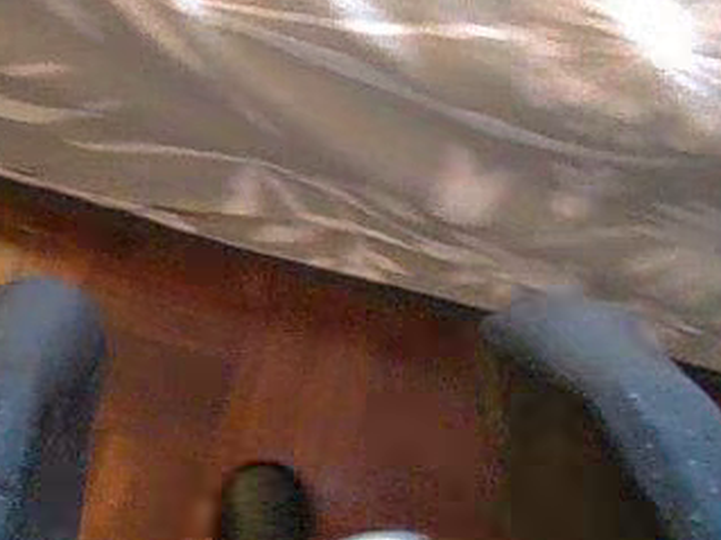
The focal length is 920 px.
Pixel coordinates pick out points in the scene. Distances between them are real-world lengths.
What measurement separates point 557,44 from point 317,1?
75 millimetres

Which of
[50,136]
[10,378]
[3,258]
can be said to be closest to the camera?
[10,378]

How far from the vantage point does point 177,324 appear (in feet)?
2.217

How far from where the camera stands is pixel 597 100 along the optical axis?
29.8 cm

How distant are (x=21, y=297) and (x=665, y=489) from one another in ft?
0.204

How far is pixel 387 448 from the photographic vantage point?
0.683 m

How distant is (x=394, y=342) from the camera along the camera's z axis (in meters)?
0.691

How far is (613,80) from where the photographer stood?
29.4 cm

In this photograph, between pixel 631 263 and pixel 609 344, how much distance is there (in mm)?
312

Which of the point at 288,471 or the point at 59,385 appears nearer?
the point at 59,385

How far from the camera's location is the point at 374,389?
0.686 metres

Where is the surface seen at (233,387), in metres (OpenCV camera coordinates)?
(-0.098, 0.089, 0.676)

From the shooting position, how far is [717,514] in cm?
6.8

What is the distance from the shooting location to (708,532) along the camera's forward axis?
0.067m

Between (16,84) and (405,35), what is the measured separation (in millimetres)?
157

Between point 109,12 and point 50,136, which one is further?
point 50,136

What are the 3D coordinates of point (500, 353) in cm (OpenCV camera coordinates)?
(1.5, 0.9, 10.2)

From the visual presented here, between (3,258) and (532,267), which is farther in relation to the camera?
(3,258)

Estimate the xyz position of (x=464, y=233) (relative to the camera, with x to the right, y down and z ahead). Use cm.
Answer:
(4.2, -1.5, 39.1)

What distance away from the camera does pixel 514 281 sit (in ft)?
1.399

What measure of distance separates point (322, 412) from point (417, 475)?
8.4 centimetres

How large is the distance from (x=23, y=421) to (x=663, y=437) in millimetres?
50

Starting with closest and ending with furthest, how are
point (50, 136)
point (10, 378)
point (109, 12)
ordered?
1. point (10, 378)
2. point (109, 12)
3. point (50, 136)
